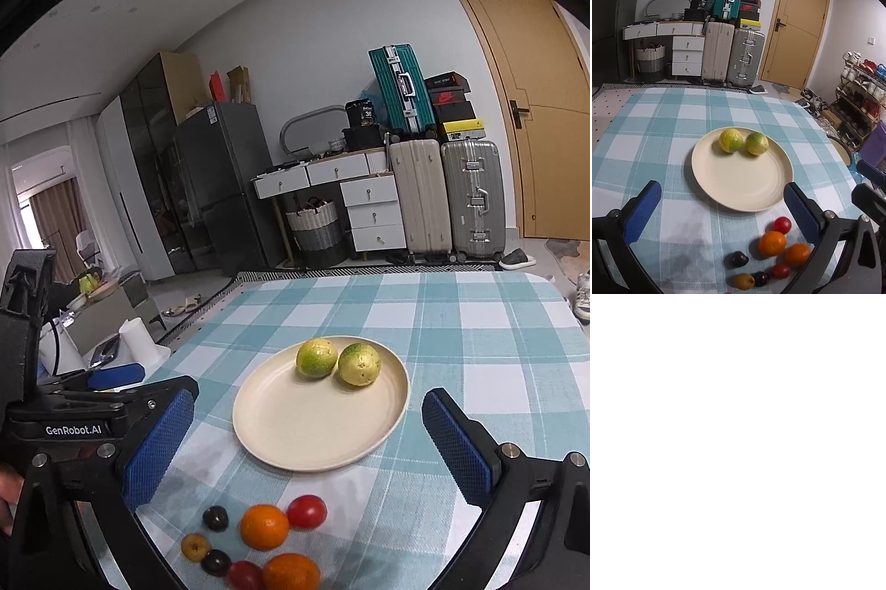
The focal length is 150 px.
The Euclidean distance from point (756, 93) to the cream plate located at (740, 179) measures 152.3 centimetres.
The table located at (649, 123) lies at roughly 31.7 centimetres from the camera.
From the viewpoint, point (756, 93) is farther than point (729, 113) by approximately 120.6 centimetres.
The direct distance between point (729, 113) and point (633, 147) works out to 27.4 centimetres.
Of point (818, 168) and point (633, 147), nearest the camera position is point (633, 147).
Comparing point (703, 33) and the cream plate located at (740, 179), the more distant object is point (703, 33).
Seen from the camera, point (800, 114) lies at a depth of 53.4 centimetres.
